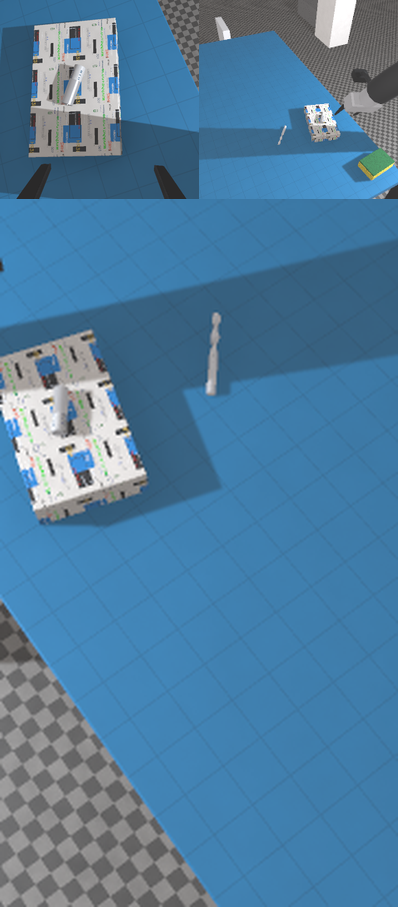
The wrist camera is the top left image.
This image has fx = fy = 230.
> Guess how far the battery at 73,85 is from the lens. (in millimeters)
About 273 millimeters
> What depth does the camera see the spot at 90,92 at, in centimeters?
About 28.2 centimeters
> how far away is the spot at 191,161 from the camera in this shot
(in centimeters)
About 28.2 centimeters
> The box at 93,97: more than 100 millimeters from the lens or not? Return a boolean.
True
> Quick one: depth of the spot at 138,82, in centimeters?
About 31.2 centimeters
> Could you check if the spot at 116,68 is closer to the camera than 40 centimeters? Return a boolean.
True
